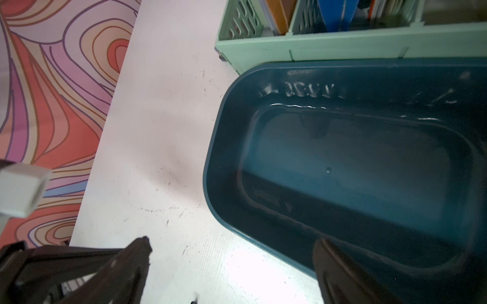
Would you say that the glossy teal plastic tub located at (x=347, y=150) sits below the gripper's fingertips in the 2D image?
No.

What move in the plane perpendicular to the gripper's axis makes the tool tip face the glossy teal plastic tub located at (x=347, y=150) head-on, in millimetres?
123 millimetres to the right; 6 millimetres up.

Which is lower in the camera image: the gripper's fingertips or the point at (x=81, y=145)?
The gripper's fingertips.

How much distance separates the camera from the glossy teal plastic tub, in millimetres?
187 millimetres.

